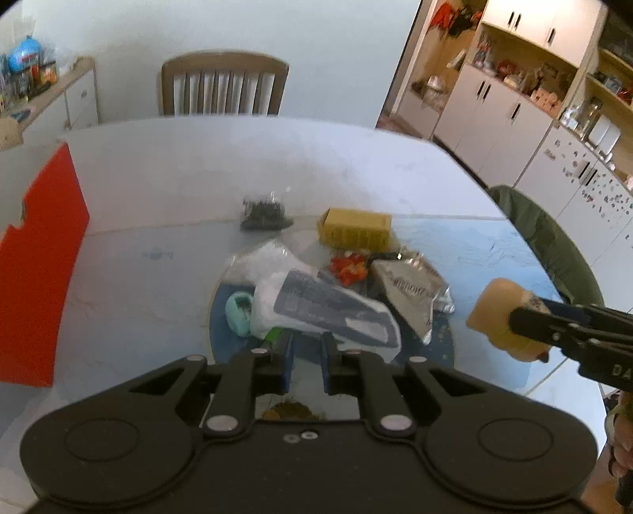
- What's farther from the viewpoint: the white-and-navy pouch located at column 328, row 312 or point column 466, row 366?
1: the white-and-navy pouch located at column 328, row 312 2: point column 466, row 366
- 2
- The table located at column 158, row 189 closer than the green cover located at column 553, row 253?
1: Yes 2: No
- 1
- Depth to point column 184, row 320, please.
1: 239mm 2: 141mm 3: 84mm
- 1
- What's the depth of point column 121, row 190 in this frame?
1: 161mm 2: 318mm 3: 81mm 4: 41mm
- 2
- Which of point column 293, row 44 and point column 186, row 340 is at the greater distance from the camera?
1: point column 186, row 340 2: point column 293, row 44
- 2
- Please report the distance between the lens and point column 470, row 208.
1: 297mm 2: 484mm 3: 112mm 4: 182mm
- 2
